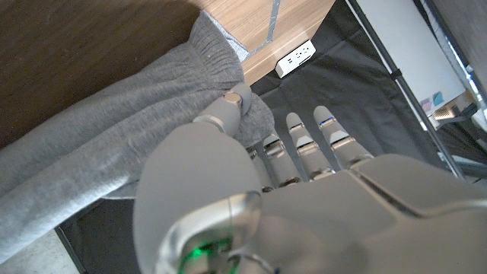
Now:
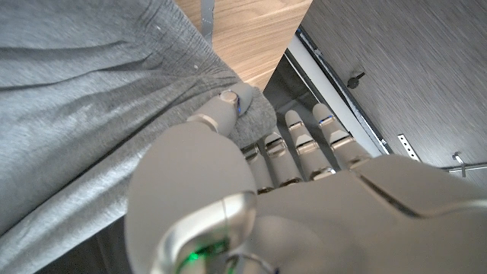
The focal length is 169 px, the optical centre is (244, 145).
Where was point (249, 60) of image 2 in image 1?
[301, 22]
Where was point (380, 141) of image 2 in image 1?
[465, 68]
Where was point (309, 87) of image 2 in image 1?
[363, 24]
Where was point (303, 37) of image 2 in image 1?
out of view
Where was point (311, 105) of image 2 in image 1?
[361, 44]
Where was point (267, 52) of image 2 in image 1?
[316, 11]
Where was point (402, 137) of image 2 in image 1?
out of view
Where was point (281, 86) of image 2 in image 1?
[332, 27]
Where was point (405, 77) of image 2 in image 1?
out of view
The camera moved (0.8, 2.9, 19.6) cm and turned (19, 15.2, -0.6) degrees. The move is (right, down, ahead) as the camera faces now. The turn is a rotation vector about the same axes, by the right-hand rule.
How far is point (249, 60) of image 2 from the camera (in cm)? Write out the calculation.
Match in image 1: (301, 22)
Lens distortion: small, but non-square pixels can throw off triangulation
Depth by eye ≈ 35.1 cm
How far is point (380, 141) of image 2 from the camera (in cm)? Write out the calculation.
Match in image 1: (465, 68)
Lens distortion: small, but non-square pixels can throw off triangulation
Depth by eye ≈ 142.0 cm
